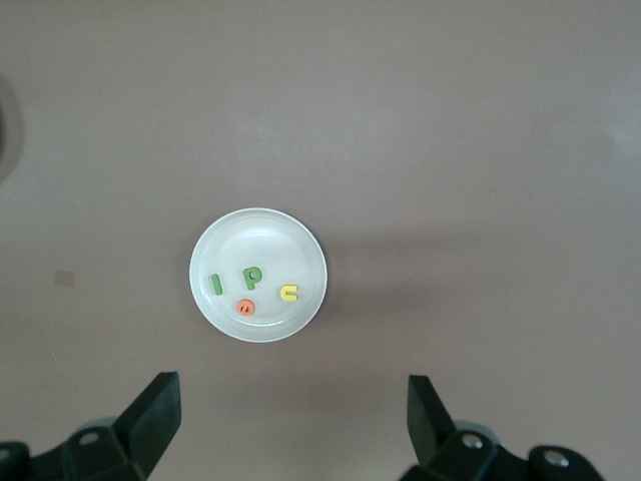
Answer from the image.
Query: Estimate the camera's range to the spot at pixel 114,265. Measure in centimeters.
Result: Maybe 58.4 cm.
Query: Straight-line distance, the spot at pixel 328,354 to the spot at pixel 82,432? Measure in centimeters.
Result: About 51.0 cm.
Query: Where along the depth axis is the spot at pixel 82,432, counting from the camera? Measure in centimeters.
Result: Close to 11.1 cm.
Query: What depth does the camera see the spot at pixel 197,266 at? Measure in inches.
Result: 22.2 in or so.
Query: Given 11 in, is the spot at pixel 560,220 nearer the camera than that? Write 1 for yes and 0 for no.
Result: 0
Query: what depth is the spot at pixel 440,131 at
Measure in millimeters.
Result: 549 mm, roughly.
